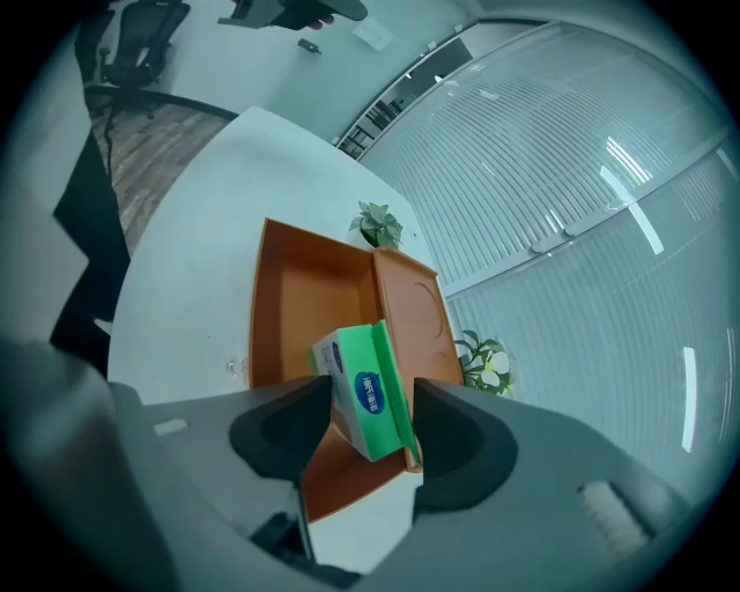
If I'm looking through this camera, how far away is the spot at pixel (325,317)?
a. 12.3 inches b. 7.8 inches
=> b.
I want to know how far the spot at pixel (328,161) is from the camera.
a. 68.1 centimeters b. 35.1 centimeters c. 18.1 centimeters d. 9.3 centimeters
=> b.
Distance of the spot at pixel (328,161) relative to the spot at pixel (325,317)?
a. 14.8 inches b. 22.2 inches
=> a.
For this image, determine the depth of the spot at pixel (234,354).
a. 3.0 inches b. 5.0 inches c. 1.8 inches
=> b.
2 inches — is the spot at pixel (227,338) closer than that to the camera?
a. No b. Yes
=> a.
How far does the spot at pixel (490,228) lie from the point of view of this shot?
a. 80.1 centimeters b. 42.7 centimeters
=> b.
